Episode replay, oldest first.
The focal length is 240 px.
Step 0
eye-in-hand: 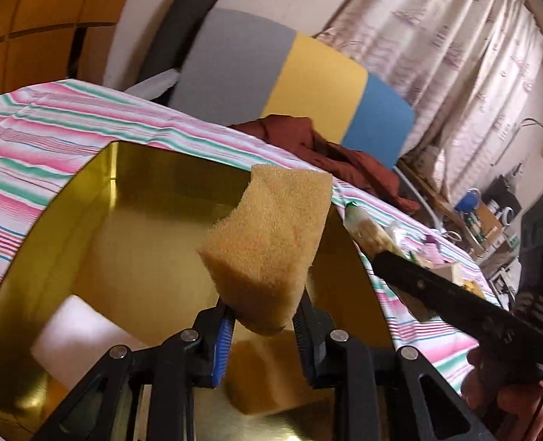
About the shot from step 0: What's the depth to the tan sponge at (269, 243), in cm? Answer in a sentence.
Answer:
That's 7.3 cm.
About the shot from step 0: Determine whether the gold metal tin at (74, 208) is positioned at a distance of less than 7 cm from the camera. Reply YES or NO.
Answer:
NO
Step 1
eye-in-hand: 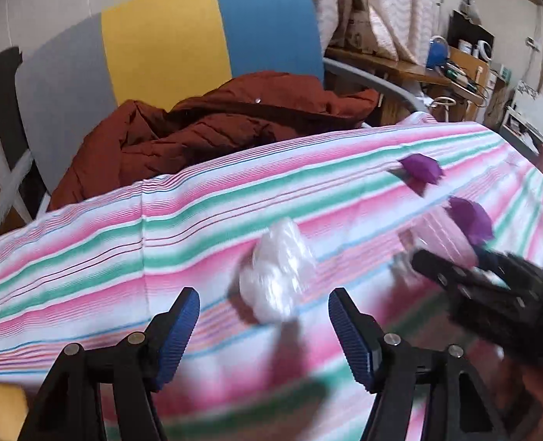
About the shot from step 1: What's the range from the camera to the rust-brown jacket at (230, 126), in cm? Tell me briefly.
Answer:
Around 36.1 cm.
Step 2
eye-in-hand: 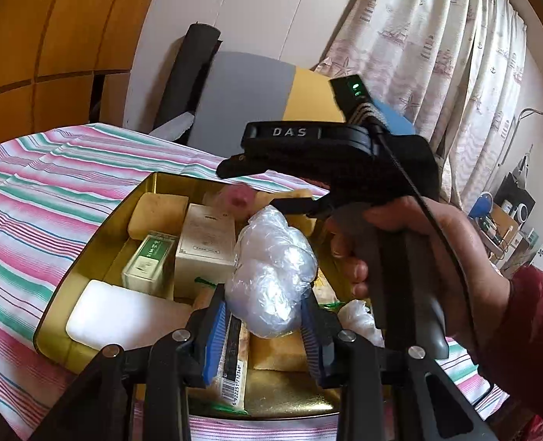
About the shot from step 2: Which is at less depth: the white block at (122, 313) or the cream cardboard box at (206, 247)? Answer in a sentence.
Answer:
The white block is nearer.
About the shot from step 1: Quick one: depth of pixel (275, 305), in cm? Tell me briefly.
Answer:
Around 13.4 cm.
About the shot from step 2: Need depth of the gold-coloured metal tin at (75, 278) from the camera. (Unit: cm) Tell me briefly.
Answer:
Roughly 13.1 cm from the viewpoint.
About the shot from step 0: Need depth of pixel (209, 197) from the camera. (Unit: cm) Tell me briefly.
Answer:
About 26.6 cm.
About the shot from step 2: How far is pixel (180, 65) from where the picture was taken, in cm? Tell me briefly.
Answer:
Around 90.5 cm.
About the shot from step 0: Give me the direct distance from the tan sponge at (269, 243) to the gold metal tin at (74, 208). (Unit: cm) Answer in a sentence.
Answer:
The distance is about 18.9 cm.
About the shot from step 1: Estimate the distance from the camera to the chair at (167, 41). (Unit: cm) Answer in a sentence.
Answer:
It's 51.7 cm away.
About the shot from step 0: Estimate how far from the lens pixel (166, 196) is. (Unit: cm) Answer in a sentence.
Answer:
Its depth is about 24.6 cm.
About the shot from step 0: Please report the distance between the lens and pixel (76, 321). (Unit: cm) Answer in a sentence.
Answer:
The camera is 9.9 cm from pixel (76, 321).
